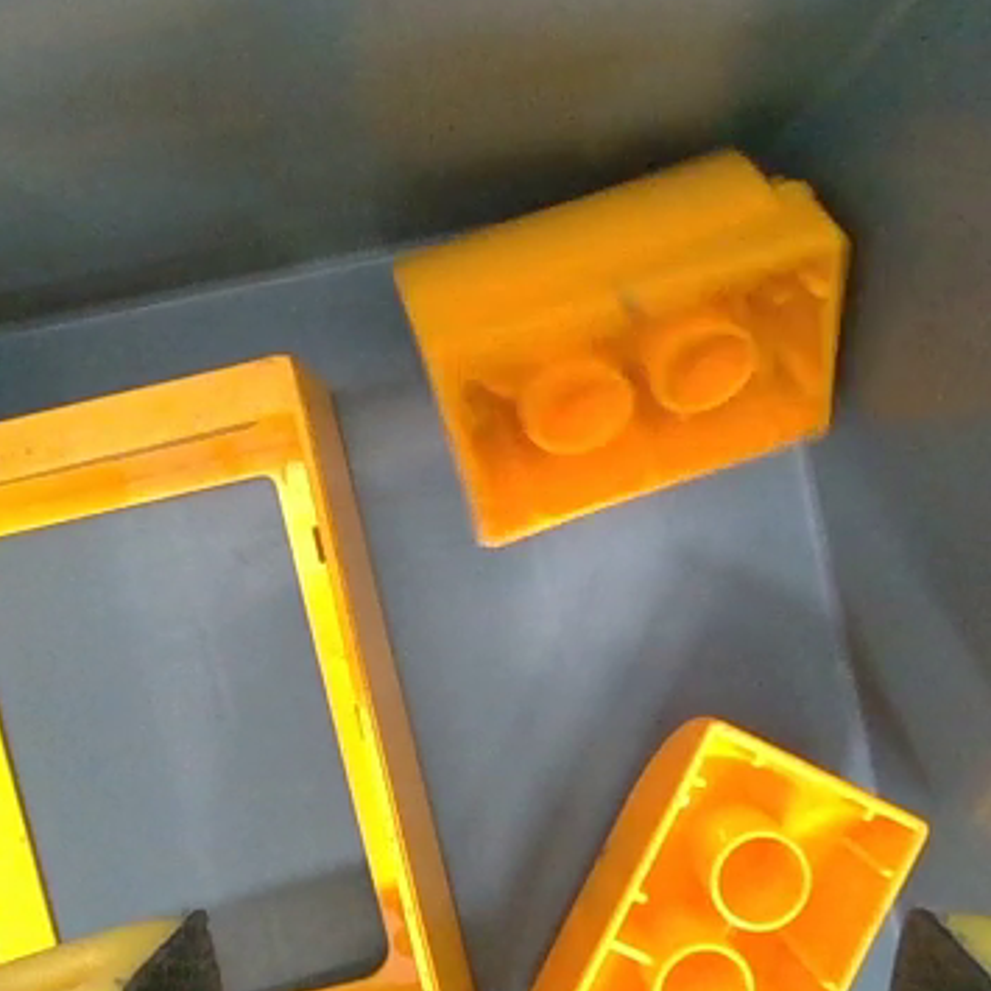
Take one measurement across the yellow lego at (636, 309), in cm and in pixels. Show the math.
True size ≈ 3.6 cm
Edges: (599, 197), (693, 478)
Size in pixels = √((693 - 599)² + (478 - 197)²) = 296 px
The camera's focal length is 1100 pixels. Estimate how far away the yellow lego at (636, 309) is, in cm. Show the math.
Depth = focal length × true size / size in pixels = 1100 × 3.6 / 296 = 13.4 cm
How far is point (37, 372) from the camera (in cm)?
14.8
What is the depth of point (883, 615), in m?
0.138
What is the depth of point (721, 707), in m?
0.158
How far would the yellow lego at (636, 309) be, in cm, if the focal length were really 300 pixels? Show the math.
Depth = focal length × true size / size in pixels = 300 × 3.6 / 296 = 3.6 cm
